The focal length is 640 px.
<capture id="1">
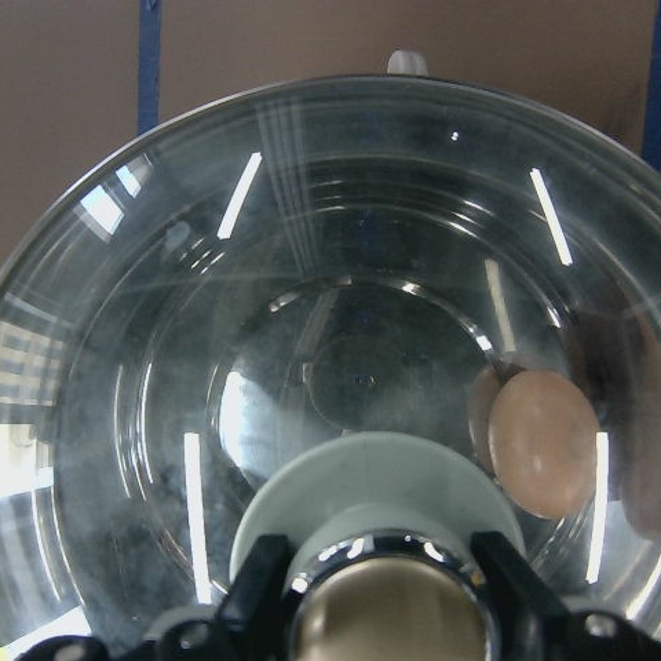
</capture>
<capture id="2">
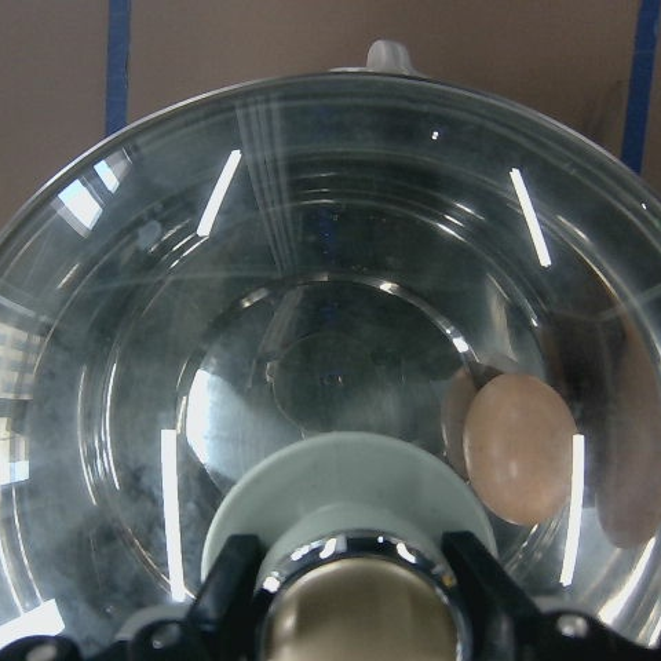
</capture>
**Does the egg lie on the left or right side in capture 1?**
Right.

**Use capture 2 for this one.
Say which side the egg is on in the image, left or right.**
Right.

